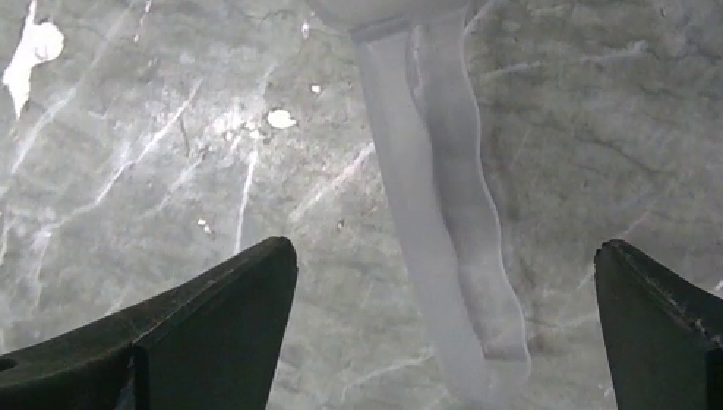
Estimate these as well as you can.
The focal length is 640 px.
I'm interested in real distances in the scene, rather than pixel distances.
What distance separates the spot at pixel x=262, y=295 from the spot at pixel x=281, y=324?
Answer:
1.8cm
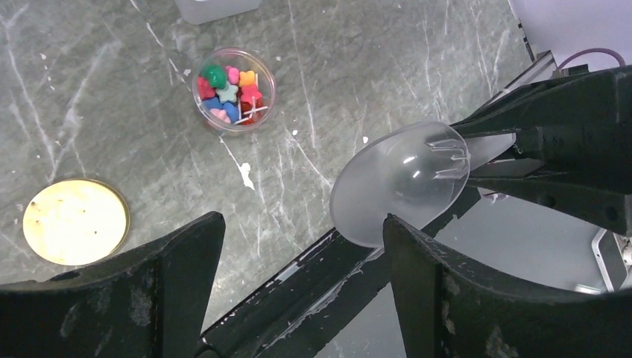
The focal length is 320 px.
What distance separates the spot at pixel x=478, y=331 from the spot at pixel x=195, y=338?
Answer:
9.7cm
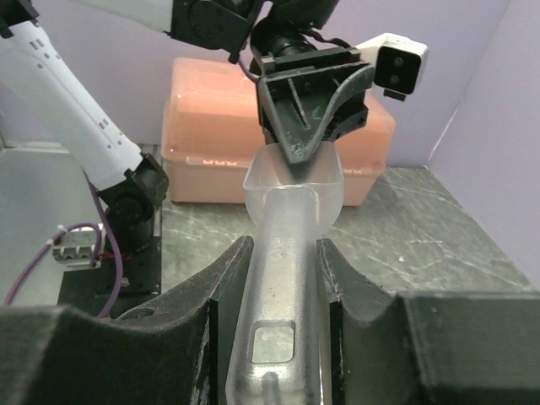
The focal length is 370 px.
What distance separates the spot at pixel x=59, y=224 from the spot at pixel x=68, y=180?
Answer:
11.6cm
